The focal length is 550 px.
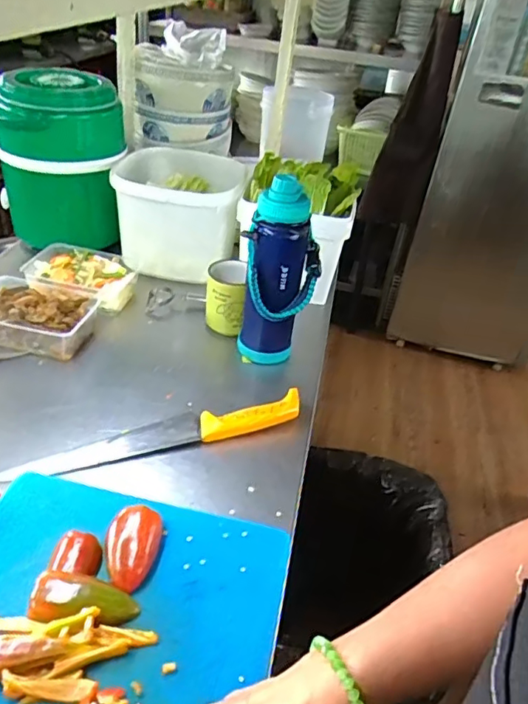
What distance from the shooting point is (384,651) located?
34.1 cm

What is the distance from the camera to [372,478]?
106.8 cm

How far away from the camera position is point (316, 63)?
2.11 meters

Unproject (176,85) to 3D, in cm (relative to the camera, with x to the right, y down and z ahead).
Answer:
(-16.0, -48.9, 100.3)

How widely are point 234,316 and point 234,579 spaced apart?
1.355ft

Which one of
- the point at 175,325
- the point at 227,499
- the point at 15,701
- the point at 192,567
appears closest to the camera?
the point at 15,701

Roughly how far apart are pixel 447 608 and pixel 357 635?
0.197ft

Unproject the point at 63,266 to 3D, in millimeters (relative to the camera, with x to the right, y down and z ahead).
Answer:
(-321, -136, 875)

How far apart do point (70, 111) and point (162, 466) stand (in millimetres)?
617

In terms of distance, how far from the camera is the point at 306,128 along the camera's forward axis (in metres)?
1.23

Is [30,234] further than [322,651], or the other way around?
[30,234]

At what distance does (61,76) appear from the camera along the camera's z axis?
37.33 inches

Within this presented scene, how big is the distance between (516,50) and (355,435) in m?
1.32

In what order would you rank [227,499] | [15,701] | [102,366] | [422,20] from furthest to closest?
[422,20] → [102,366] → [227,499] → [15,701]

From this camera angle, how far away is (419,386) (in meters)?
2.09

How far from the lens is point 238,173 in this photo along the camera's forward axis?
40.79 inches

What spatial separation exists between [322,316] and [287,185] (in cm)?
35.5

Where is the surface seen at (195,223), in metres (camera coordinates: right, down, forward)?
(-0.113, -0.210, 0.900)

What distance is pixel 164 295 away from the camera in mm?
923

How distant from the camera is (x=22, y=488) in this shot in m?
0.57

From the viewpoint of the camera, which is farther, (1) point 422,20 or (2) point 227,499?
(1) point 422,20

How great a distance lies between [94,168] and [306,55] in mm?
1526

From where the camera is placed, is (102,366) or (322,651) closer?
(322,651)
